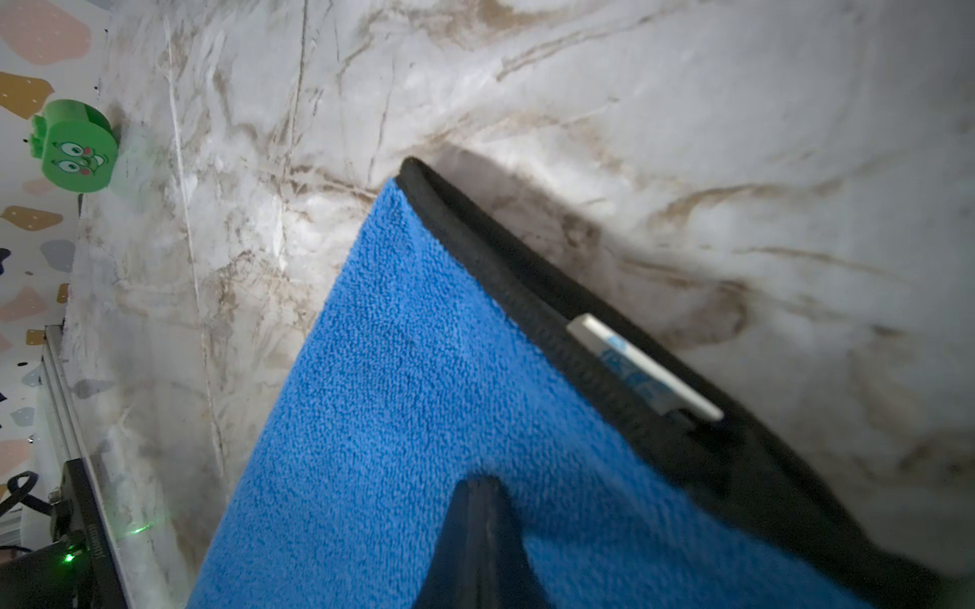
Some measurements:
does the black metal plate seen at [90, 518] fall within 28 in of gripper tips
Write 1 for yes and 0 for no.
1

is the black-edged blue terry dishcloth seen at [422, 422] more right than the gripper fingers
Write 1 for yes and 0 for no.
0

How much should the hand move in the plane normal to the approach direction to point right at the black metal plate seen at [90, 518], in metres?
0.331 m left; 0.194 m down.

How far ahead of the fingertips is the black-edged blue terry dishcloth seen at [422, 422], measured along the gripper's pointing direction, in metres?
About 0.015 m.

